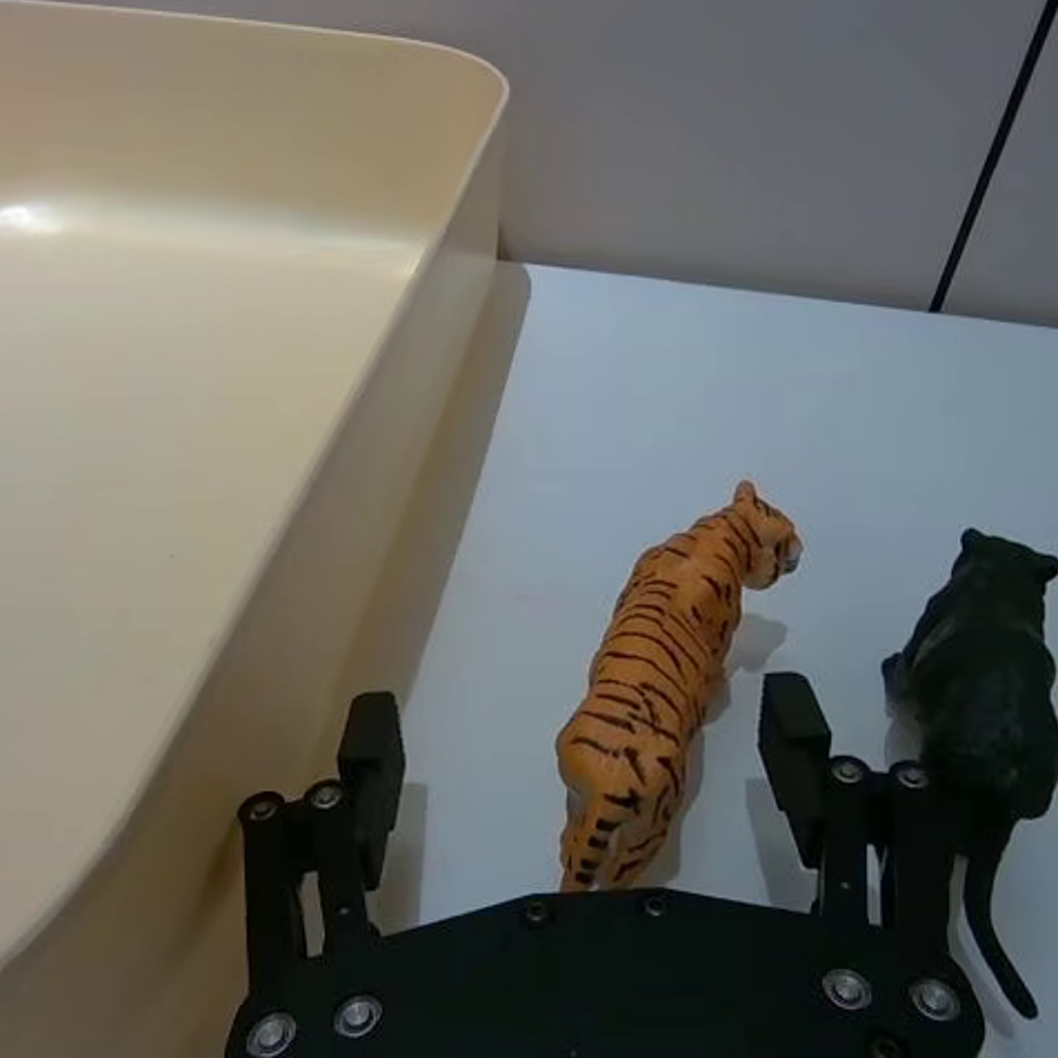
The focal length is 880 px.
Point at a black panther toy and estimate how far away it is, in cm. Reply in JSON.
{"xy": [983, 674], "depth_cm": 16.5}
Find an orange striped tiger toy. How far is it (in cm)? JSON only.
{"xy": [665, 670], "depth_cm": 17.0}
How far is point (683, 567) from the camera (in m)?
0.185
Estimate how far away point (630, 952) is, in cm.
11.0
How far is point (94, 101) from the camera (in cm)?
34.5
